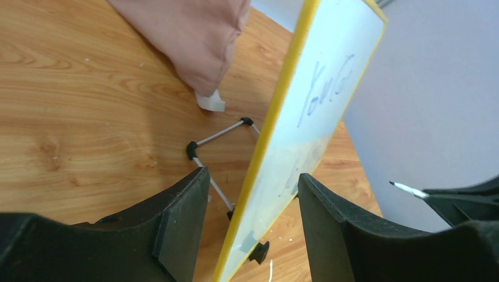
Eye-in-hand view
Where should a text box go to avoid covering the marker at (418, 194), right or left?
(A) right (B) left
Answer: B
Want the marker at (418, 194) closer to the image centre? Push it from which side, left or right?
(A) right (B) left
Answer: A
To get the whiteboard at (340, 26) centred in the shot as soon as possible, should the camera turn right or left?
(A) left (B) right
Answer: B
Trimming one side off the image so that the whiteboard at (340, 26) stays in, which side goes, the left or right?
(A) left (B) right
Answer: A
